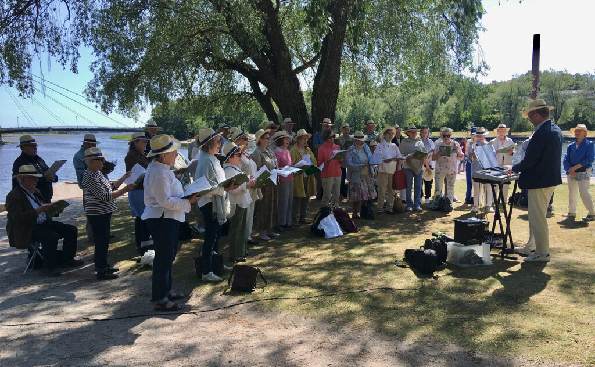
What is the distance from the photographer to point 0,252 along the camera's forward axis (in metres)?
7.24

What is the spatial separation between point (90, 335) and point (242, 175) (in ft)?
7.47

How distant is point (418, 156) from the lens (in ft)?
30.5

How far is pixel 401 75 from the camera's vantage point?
1480cm

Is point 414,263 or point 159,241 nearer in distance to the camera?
point 159,241

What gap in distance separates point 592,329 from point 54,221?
684 centimetres

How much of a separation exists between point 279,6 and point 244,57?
5.60ft

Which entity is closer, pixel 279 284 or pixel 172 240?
pixel 172 240

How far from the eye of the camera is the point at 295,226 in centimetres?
870

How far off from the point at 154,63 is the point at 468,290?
8.82m

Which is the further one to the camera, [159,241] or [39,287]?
[39,287]

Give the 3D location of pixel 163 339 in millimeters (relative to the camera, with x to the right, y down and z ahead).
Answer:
(-1238, 1442, 3973)

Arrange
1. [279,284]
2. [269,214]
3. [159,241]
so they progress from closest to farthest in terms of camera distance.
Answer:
[159,241] → [279,284] → [269,214]

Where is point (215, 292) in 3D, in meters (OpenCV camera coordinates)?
(-0.99, 1.32, 5.17)

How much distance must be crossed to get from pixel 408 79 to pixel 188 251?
10.8 metres

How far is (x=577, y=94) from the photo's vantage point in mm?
63312

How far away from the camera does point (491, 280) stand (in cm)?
525

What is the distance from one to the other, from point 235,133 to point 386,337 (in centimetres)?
379

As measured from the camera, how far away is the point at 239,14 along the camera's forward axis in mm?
10008

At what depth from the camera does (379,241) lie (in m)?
7.37

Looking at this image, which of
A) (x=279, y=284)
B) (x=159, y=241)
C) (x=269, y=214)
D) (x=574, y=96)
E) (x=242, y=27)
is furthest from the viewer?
(x=574, y=96)

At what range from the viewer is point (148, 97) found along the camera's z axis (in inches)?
472

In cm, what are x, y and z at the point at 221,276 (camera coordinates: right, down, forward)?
(-100, 123, 565)
